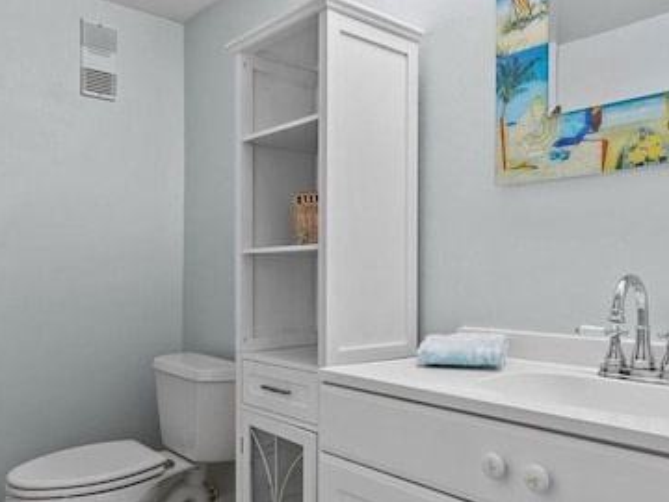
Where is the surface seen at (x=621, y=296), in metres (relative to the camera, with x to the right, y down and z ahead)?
(0.58, 0.09, 1.26)

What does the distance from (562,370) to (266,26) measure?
1.20 m

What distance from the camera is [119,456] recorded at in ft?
6.94

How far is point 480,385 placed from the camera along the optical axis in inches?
49.1

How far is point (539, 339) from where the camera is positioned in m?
1.49

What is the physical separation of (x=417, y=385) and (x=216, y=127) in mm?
1774

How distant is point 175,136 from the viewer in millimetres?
2813

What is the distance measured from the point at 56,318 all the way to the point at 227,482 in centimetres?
96

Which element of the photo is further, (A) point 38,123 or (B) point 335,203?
(A) point 38,123

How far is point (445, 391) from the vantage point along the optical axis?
1.14m

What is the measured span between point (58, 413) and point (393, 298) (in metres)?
1.57

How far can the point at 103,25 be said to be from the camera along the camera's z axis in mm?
2592

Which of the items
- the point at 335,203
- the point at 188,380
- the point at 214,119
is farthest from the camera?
the point at 214,119

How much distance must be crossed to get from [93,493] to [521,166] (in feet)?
5.18

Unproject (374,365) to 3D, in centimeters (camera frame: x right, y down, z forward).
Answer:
(10, 28, 148)

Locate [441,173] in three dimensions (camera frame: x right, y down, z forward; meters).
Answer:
(0.30, -0.22, 1.76)

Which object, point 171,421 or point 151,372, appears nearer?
point 171,421

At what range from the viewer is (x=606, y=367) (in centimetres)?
128

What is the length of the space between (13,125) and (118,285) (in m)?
0.75

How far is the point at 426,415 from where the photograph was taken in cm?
116

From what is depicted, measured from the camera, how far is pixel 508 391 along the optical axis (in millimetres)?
1282

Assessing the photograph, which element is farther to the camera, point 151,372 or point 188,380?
point 151,372

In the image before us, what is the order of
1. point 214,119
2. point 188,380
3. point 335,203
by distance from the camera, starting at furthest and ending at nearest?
point 214,119 → point 188,380 → point 335,203
